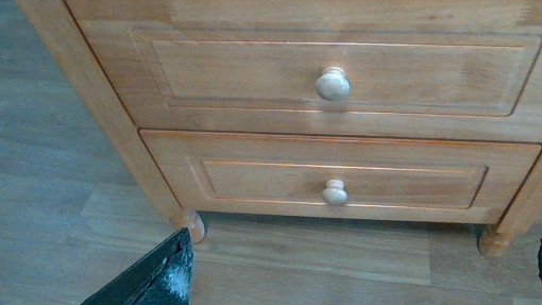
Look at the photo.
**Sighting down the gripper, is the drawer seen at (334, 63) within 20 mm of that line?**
no

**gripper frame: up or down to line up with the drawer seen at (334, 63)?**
down

